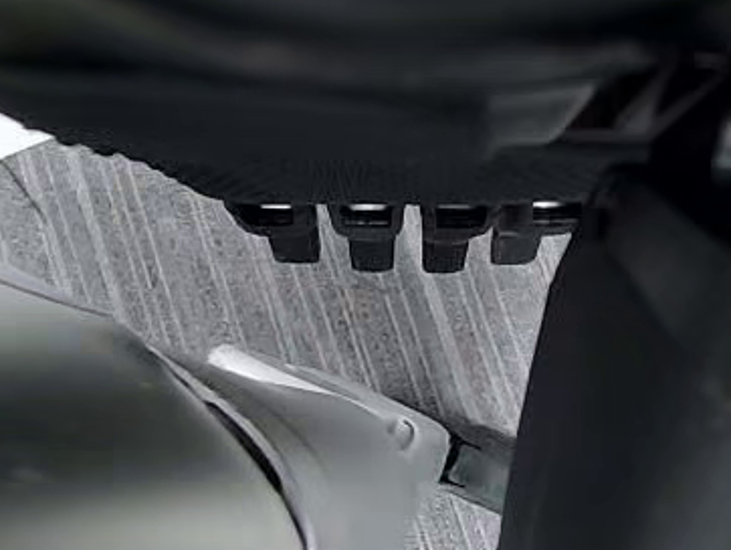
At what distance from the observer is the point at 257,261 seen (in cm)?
62.3

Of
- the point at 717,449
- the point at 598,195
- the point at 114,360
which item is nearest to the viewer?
the point at 717,449

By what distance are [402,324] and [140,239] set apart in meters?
0.29

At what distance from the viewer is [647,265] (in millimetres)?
50

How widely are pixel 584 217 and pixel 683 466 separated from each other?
0.03 meters

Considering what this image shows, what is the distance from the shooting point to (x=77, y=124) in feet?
0.23

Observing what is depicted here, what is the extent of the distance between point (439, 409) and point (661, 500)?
537 mm

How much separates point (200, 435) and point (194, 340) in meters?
0.56

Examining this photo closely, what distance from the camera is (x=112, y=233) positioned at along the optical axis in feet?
2.16

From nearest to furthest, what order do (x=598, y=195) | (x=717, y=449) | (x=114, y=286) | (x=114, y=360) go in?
(x=717, y=449) → (x=598, y=195) → (x=114, y=360) → (x=114, y=286)

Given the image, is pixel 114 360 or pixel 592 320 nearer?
pixel 592 320

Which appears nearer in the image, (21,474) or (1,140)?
(21,474)

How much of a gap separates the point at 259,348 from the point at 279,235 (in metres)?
0.50

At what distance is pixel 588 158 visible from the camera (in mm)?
64

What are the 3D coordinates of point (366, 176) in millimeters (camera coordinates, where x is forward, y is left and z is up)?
(76, 0, 12)

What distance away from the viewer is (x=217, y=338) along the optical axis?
2.038 ft

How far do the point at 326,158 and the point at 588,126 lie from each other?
0.095 feet

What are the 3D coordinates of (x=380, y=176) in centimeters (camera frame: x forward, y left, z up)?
(7.6, -0.2, 1.2)

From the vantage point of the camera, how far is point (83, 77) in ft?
0.20

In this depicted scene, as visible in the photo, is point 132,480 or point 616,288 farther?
point 132,480

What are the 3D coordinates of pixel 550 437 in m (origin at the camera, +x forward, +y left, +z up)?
(0.062, -0.020, -0.017)

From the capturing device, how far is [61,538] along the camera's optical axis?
0.09 meters

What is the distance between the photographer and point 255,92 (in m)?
0.06
